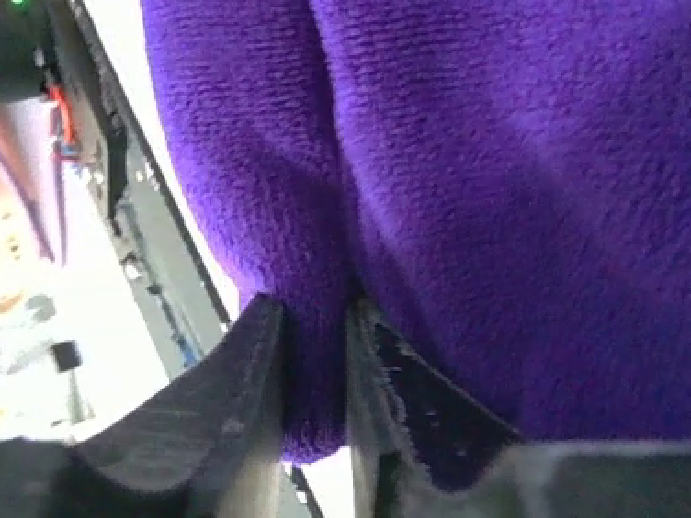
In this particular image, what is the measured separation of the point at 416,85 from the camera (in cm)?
11.6

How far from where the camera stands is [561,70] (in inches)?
3.87

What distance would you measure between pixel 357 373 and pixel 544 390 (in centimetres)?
2.8

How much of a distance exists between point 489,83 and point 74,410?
853 millimetres

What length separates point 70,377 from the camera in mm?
828

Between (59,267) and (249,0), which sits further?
(59,267)

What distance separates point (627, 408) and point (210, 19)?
0.09m

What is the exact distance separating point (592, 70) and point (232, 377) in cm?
5.7

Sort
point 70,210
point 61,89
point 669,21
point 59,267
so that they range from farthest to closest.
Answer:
point 59,267 > point 70,210 > point 61,89 > point 669,21

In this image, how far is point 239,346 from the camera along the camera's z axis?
11.0 centimetres

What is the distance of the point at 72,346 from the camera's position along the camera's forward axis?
0.80 meters

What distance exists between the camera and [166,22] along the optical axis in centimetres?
13.9

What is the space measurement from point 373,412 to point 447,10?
0.06 metres

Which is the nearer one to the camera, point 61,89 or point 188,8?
point 188,8

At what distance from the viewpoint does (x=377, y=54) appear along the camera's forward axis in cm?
11.7

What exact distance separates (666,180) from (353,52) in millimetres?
50

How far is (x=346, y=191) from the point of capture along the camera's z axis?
138mm

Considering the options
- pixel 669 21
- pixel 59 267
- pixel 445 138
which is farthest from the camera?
pixel 59 267

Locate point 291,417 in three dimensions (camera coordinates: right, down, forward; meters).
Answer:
(-0.009, 0.027, 0.140)

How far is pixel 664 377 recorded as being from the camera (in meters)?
0.10

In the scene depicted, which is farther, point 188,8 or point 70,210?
point 70,210

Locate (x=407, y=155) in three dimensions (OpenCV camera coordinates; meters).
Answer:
(0.009, -0.016, 0.120)

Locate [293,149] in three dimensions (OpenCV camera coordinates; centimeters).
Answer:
(-0.9, -1.9, 13.6)
